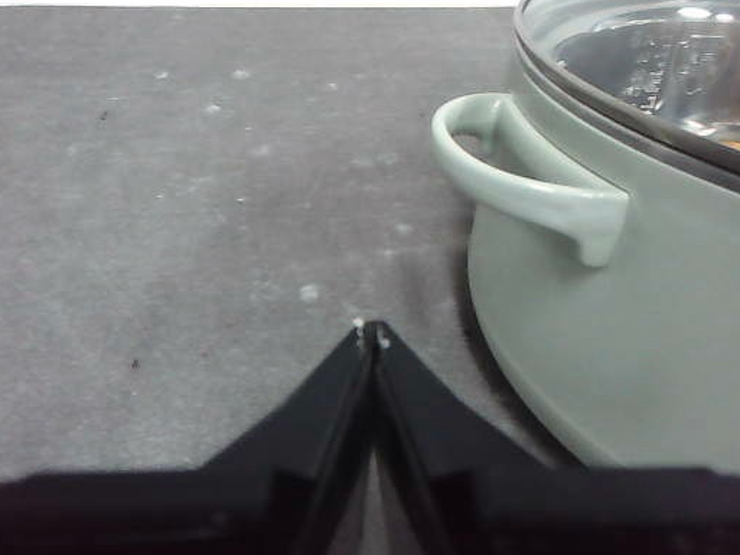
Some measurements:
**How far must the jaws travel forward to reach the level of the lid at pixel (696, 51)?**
217 millimetres

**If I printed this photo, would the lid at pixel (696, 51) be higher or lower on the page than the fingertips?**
Higher

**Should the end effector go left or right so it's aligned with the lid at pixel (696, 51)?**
Right

